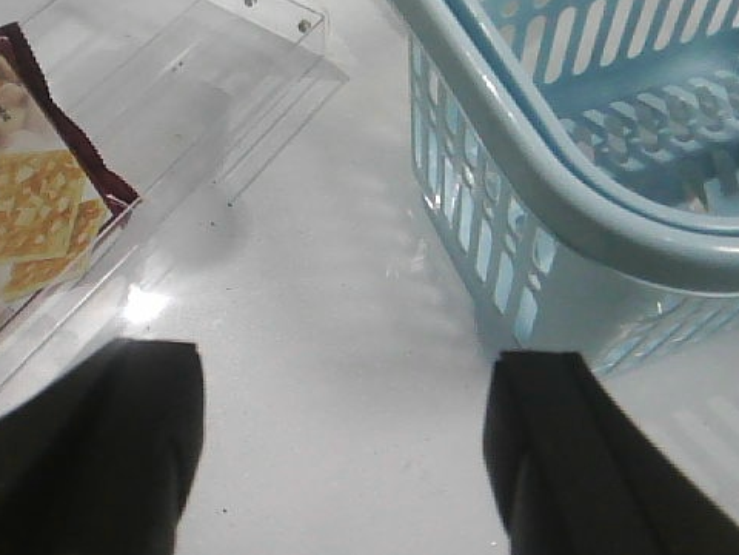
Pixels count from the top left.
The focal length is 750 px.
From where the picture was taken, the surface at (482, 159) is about 30.7 cm away.
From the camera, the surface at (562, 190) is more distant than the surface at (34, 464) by 13.7 cm.
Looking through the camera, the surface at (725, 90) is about 47.9 cm away.
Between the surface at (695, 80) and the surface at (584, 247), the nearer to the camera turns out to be the surface at (584, 247).
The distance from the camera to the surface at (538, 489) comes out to 9.0 cm.
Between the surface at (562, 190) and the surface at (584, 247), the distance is 1.8 cm.
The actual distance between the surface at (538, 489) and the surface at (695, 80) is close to 45.9 cm.
